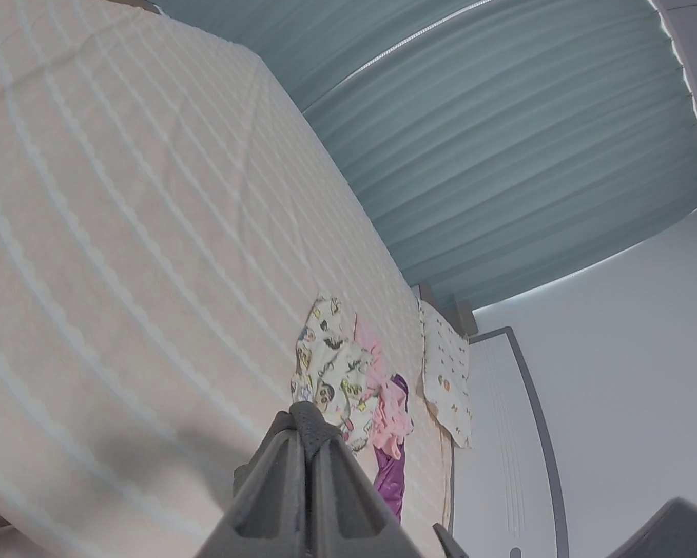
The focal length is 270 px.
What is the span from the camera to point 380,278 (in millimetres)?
1093

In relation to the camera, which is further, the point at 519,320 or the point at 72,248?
the point at 519,320

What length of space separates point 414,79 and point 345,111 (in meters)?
0.425

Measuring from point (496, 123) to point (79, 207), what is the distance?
69.19 inches

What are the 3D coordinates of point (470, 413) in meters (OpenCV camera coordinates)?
(0.597, 0.623, 1.142)

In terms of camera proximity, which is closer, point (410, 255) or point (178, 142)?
point (178, 142)

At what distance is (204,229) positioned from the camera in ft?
1.281

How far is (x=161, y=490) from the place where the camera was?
18.5 cm

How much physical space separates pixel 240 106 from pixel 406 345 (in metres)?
1.013

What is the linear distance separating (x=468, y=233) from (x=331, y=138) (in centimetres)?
102.3

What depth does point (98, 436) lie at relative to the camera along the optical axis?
159mm

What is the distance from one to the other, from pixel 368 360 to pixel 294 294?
0.654ft

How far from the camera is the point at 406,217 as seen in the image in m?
1.669

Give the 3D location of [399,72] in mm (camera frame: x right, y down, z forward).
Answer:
(310, -1125, 1261)

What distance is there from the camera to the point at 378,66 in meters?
1.262

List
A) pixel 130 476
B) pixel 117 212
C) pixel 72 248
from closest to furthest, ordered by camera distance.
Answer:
pixel 130 476 → pixel 72 248 → pixel 117 212

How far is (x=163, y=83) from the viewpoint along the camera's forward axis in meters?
0.414

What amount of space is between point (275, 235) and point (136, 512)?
1.725ft

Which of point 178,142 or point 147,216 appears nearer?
point 147,216

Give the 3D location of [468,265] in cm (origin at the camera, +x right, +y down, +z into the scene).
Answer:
(80.8, -9.8, 175.2)

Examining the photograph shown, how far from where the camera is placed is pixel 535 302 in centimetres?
159.3

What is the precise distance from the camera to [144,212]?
0.301 meters

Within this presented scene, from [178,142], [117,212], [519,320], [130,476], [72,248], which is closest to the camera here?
[130,476]
